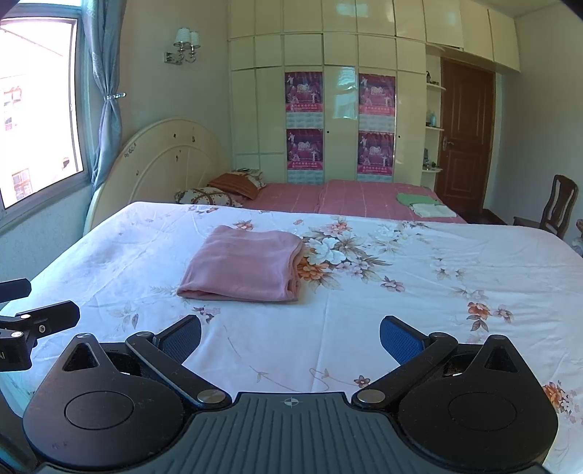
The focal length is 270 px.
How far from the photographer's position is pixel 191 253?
0.69 metres

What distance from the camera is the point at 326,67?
86.73 inches

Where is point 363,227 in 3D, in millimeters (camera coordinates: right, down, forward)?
(209, -78, 787)

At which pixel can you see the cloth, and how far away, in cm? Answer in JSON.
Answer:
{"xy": [242, 269], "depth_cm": 55.8}

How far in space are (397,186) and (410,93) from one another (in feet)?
3.61

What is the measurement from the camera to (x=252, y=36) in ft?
6.83

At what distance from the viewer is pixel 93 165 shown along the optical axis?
41.21 inches

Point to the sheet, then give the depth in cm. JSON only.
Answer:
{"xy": [400, 291], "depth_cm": 52.1}

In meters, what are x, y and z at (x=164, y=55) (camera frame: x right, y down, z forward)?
(-0.878, -1.354, 1.331)

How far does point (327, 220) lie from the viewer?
32.79 inches

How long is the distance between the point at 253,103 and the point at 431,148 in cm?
209.9

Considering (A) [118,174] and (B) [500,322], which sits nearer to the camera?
(B) [500,322]

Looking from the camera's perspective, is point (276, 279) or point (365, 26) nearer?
point (276, 279)

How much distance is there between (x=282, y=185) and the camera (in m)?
2.33

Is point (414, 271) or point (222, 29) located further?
point (222, 29)

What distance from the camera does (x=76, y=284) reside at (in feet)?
1.74

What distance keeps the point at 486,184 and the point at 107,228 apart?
3958 millimetres

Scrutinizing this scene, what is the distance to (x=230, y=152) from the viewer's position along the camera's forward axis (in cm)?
264.4

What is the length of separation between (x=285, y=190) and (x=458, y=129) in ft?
7.74
